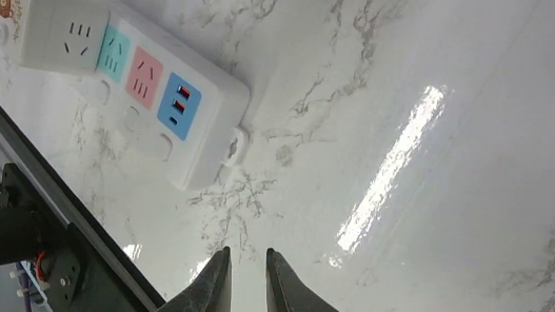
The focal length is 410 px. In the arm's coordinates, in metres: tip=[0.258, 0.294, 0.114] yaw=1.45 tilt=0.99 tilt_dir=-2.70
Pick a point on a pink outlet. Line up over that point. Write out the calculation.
Pink outlet: pixel (145, 73)
Going straight down, the gripper lands at: (363, 228)
Offset right in the picture ≈ -0.145 m
Offset up in the picture ≈ 0.100 m
Picture right, in the arm's axes = (cos(yaw), sin(yaw)) = (cos(1.45), sin(1.45)) = (0.121, 0.993)
Picture up, in the arm's axes = (-sin(yaw), cos(yaw)) = (-0.993, 0.121)
Move = offset right × picture right + offset up × picture up = -0.145 × (0.121, 0.993) + 0.100 × (-0.993, 0.121) = (-0.117, -0.132) m
Target = tip + move = (0.258, 0.294) + (-0.117, -0.132) = (0.141, 0.162) m
Distance to move = √((-0.117)² + (-0.132)²) = 0.176 m
Lined up before moving (within 0.02 m)? 0.176 ≥ 0.02, so no
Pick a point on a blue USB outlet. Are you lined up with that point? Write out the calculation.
Blue USB outlet: pixel (181, 99)
Going straight down, the gripper lands at: (363, 228)
Offset right in the picture ≈ -0.109 m
Offset up in the picture ≈ 0.077 m
Picture right, in the arm's axes = (cos(yaw), sin(yaw)) = (cos(1.45), sin(1.45)) = (0.121, 0.993)
Picture up, in the arm's axes = (-sin(yaw), cos(yaw)) = (-0.993, 0.121)
Move = offset right × picture right + offset up × picture up = -0.109 × (0.121, 0.993) + 0.077 × (-0.993, 0.121) = (-0.090, -0.099) m
Target = tip + move = (0.258, 0.294) + (-0.090, -0.099) = (0.168, 0.195) m
Distance to move = √((-0.090)² + (-0.099)²) = 0.134 m
Lined up (within 0.02 m)? 0.134 ≥ 0.02, so no
